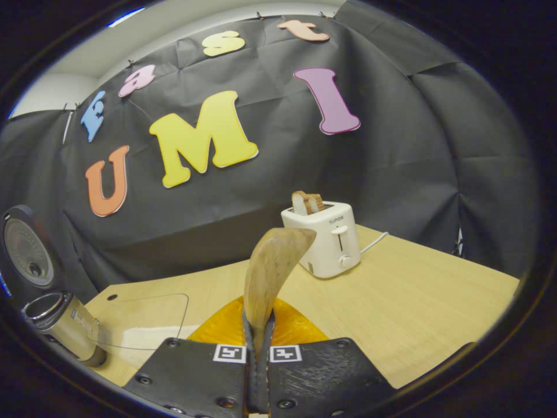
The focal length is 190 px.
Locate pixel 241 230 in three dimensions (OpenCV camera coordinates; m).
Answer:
(-0.117, 0.078, 0.602)

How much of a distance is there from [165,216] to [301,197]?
465mm

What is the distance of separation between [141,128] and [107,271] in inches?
30.75

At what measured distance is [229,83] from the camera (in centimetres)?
53.1

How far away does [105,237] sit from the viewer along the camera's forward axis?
1.854 ft

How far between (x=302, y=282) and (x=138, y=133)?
2.779 ft

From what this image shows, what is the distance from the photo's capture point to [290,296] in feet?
1.200

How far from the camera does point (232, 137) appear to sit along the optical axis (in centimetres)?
55.2

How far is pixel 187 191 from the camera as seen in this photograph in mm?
578

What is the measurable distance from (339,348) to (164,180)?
0.693m

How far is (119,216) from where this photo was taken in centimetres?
57.1

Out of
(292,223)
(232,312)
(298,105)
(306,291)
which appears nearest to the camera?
(232,312)

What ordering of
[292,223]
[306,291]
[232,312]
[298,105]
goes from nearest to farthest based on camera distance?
[232,312]
[306,291]
[292,223]
[298,105]

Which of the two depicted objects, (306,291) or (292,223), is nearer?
(306,291)

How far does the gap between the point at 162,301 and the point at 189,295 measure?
0.095 metres

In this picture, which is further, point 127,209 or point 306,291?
point 127,209

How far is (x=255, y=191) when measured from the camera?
0.578 meters

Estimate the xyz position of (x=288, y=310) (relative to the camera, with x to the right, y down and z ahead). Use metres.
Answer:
(0.008, 0.073, 0.106)

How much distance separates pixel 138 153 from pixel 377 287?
894 millimetres

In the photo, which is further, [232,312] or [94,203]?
[94,203]

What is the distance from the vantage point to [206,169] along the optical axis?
570 mm

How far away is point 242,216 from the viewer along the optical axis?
1.935 feet

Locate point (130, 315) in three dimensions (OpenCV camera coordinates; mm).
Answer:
(-407, 332, 325)
